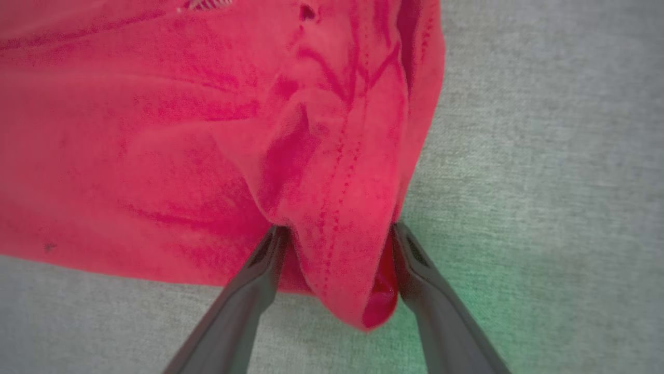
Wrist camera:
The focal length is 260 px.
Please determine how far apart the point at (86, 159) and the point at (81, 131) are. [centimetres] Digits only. 1.3
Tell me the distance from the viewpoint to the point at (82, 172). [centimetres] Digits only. 11.8
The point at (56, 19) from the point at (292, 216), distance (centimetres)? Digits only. 15.0
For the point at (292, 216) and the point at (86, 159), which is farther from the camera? point at (86, 159)
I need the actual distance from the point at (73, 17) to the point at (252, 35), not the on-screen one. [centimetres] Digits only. 9.3
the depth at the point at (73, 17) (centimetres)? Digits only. 11.3
